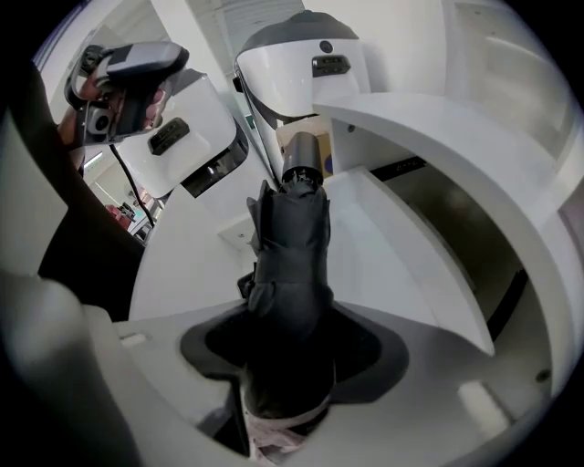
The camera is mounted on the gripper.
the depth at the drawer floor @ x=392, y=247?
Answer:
Close to 20.5 cm.
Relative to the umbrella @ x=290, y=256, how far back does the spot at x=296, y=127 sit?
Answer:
24.4 cm behind.
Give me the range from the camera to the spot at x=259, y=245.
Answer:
Depth: 9.5 cm.
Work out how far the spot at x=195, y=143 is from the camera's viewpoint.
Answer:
Somewhere near 41.1 cm.
